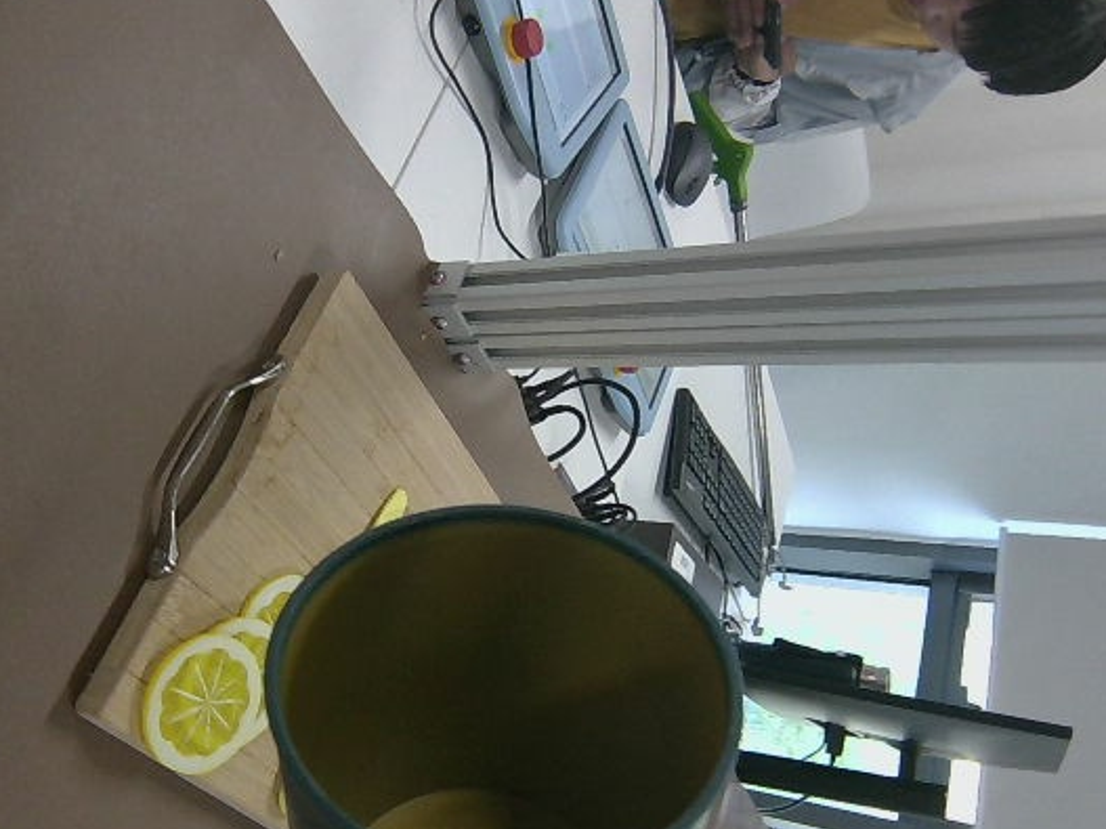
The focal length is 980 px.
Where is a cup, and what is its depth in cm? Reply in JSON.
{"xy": [553, 811], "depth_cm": 21.4}
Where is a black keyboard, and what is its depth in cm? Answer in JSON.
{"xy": [706, 483], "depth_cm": 128.5}
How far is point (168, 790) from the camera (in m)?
0.422
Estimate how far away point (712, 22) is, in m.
1.487
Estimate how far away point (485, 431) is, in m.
0.624
